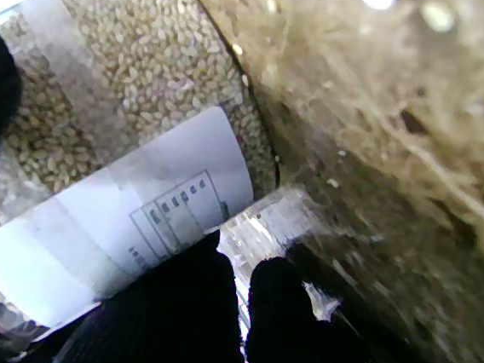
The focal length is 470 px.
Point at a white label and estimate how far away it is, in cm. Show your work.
Pixel: (68, 253)
Endpoints: (2, 293), (240, 152)
Size in the image = sqrt((240 - 2)**2 + (293 - 152)**2) = 277 px
Real size ~ 6.1 cm
Depth = focal length * real size / size in the image = 470 * 6.1 / 277 = 10.4 cm
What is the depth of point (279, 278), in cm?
13.4
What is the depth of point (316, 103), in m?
0.080
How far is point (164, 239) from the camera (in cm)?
10.8
